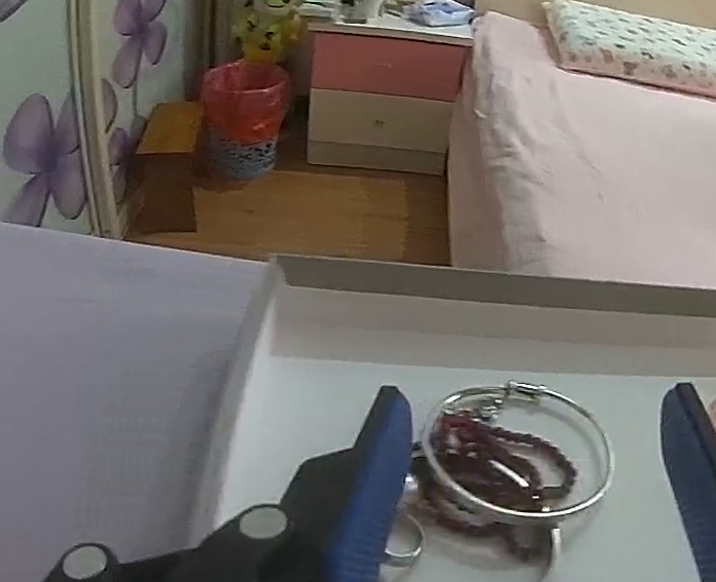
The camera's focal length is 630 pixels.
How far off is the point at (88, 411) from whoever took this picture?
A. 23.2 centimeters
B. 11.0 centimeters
A. 23.2 centimeters
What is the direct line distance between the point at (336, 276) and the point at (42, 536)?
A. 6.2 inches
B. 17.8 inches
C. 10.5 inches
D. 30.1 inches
A. 6.2 inches
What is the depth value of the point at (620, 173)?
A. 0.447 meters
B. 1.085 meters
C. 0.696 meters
B. 1.085 meters
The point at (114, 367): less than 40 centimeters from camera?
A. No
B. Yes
B. Yes
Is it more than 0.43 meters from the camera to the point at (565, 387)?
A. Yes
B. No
B. No
